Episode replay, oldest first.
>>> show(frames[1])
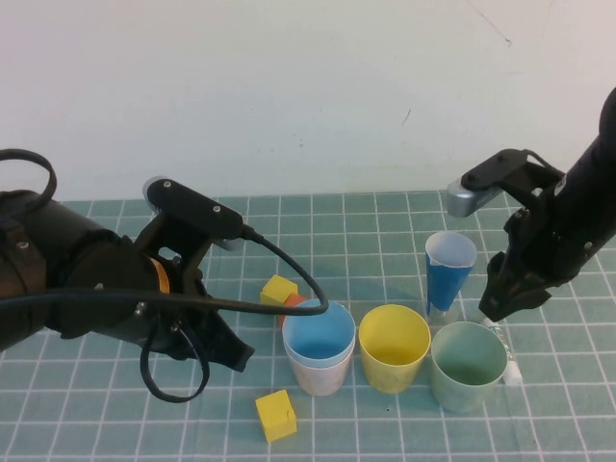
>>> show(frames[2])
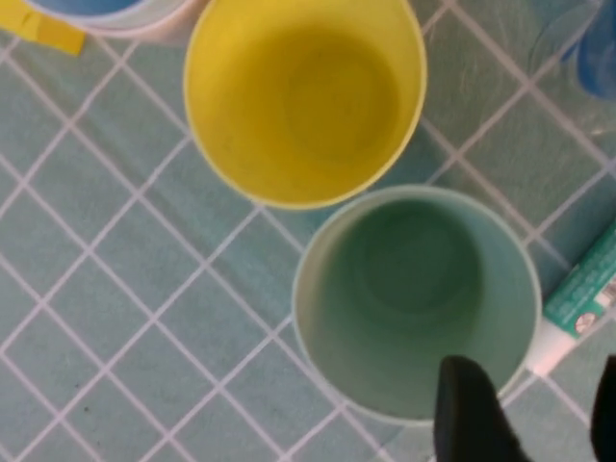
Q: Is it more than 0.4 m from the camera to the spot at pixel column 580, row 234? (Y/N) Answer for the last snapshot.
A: N.
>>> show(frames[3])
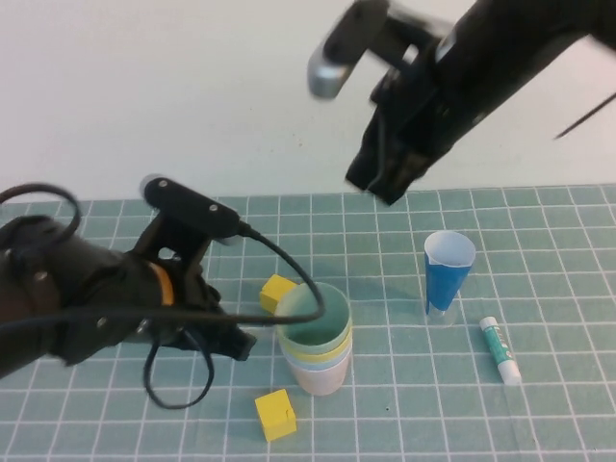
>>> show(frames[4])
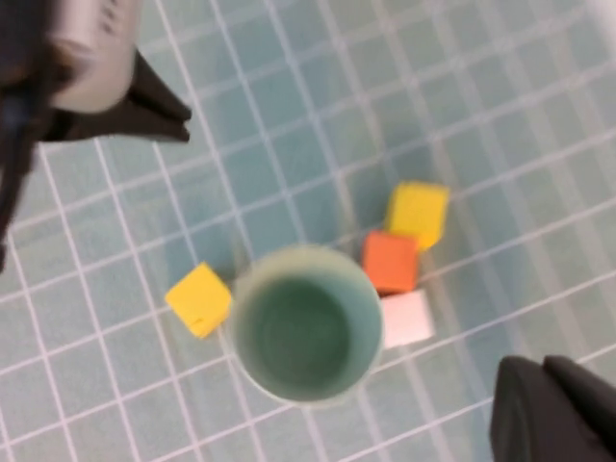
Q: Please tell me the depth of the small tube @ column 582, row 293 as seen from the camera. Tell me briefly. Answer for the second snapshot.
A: Depth: 0.246 m.
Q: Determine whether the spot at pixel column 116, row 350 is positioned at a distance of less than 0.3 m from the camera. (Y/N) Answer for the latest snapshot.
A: N.
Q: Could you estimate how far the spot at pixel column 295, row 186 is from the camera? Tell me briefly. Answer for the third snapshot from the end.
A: 0.219 m from the camera.
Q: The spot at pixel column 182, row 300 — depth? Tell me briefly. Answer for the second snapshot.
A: Maybe 0.291 m.
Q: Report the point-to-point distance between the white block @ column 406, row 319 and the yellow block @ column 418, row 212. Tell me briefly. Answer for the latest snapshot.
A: Roughly 0.074 m in a straight line.
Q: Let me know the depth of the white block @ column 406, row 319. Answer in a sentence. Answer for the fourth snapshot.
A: I'd say 0.395 m.
